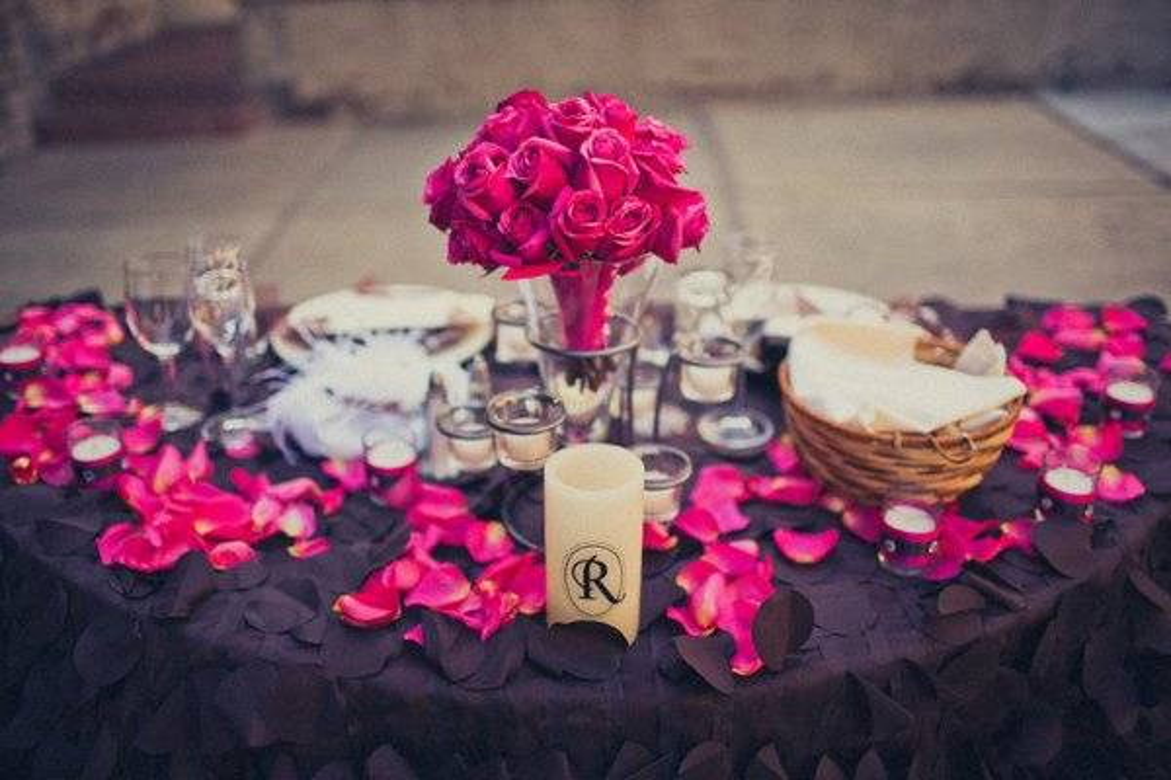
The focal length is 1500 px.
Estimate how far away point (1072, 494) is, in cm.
133.7
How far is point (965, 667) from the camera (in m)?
1.230
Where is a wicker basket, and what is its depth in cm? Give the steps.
Position in the image: (896, 449)
Opposite edges: (797, 447), (1002, 449)
Apparent size = √((1002 − 797)² + (449 − 447)²) = 205 px
Real size ≈ 18.1 cm
Distance from the camera = focal length × real size / apparent size = 1500 × 18.1 / 205 = 132.4 cm
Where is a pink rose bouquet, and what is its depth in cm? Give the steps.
Position in the image: (566, 199)
Opposite edges: (424, 188), (705, 213)
Apparent size = √((705 − 424)² + (213 − 188)²) = 282 px
Real size ≈ 23.0 cm
Distance from the camera = focal length × real size / apparent size = 1500 × 23.0 / 282 = 122.3 cm
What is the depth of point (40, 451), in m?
1.459
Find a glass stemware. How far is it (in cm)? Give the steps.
Position in the image: (223, 328)
Opposite edges: (217, 252), (233, 443)
Apparent size = √((233 − 217)² + (443 − 252)²) = 192 px
Real size ≈ 19.4 cm
Distance from the camera = focal length × real size / apparent size = 1500 × 19.4 / 192 = 151.6 cm
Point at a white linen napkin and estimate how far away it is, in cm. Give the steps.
Position in the image: (887, 379)
Opposite edges: (789, 357), (1021, 394)
Apparent size = √((1021 − 789)² + (394 − 357)²) = 235 px
Real size ≈ 21.5 cm
Distance from the camera = focal length × real size / apparent size = 1500 × 21.5 / 235 = 137.2 cm
